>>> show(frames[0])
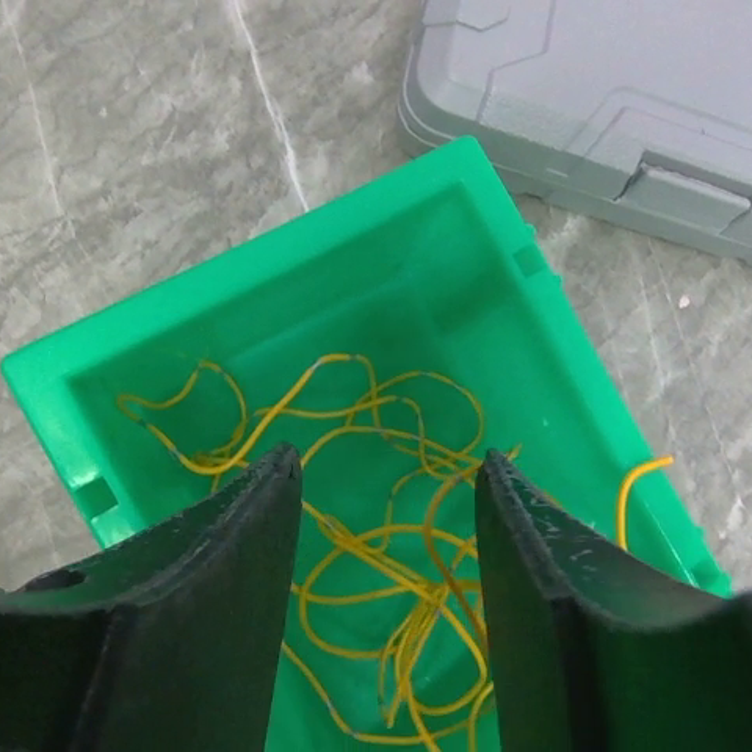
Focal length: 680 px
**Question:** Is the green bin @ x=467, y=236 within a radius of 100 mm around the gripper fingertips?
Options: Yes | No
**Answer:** Yes

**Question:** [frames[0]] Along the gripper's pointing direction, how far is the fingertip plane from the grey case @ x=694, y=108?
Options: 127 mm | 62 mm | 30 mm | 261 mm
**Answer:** 127 mm

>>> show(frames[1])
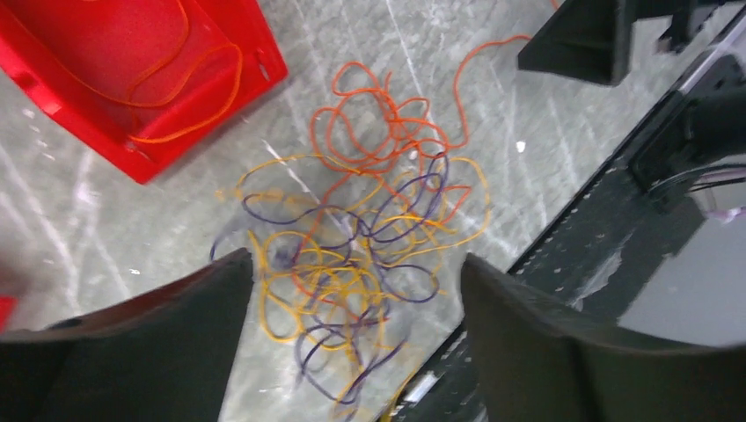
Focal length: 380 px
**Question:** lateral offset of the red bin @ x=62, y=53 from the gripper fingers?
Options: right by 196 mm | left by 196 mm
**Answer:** left by 196 mm

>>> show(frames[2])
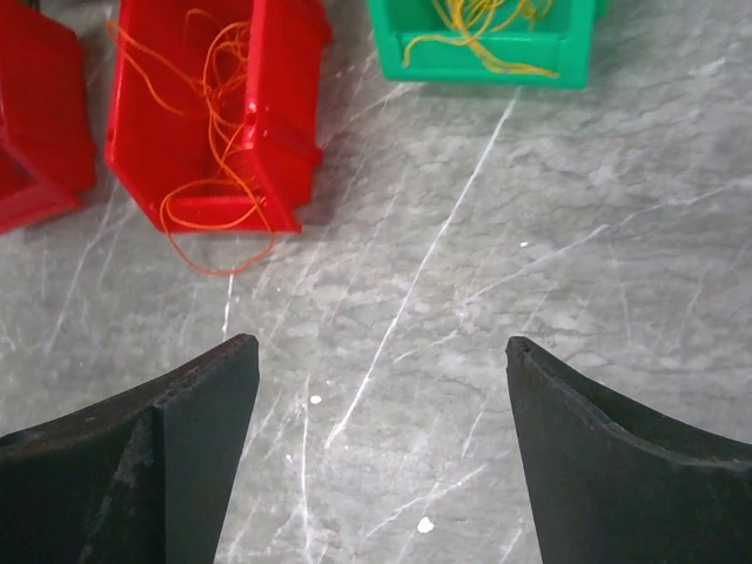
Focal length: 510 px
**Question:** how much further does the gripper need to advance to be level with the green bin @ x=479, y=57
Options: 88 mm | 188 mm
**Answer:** 188 mm

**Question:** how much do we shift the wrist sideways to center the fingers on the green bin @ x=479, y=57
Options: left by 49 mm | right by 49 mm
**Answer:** right by 49 mm

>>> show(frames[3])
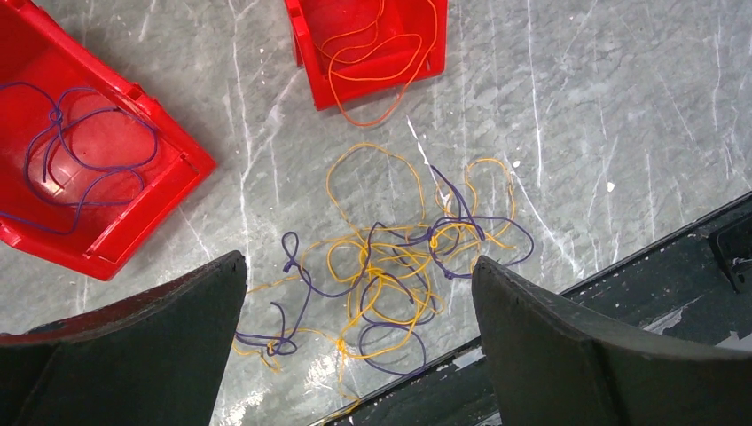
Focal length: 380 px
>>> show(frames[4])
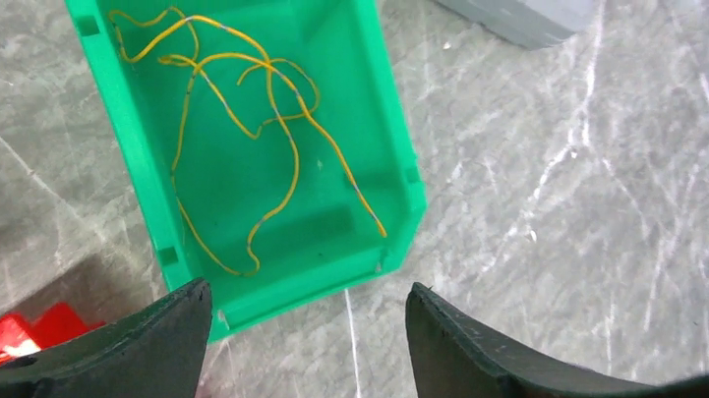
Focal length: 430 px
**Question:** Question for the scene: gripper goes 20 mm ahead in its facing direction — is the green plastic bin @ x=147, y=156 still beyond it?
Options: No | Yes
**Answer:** Yes

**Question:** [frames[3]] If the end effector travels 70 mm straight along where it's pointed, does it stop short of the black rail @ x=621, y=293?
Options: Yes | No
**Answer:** Yes

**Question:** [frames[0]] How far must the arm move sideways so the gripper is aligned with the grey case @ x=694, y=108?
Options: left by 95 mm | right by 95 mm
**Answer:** right by 95 mm

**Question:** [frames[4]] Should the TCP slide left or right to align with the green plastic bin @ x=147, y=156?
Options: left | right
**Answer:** left

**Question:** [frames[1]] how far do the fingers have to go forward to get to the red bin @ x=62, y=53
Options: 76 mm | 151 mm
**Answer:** 151 mm

